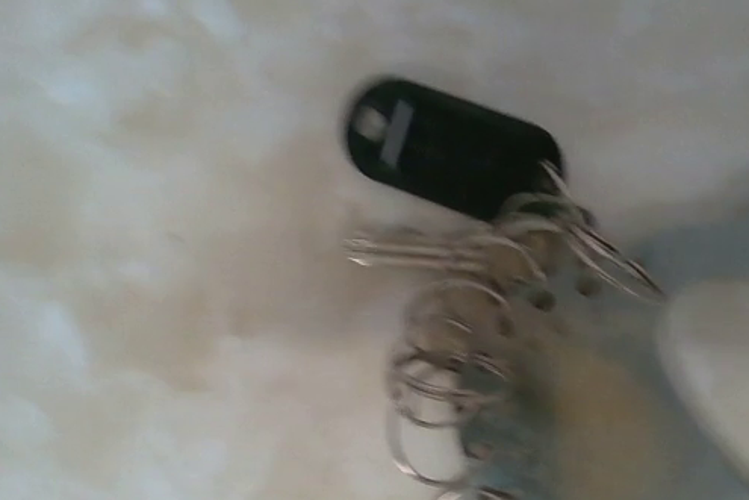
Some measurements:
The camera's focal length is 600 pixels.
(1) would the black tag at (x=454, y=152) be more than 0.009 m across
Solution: yes
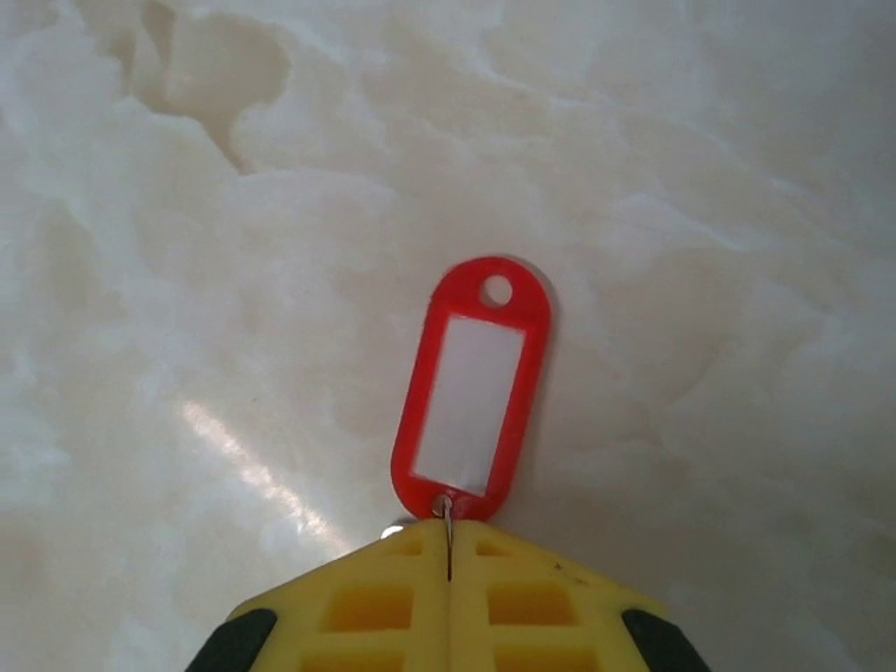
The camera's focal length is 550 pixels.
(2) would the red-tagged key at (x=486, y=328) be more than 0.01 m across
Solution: yes
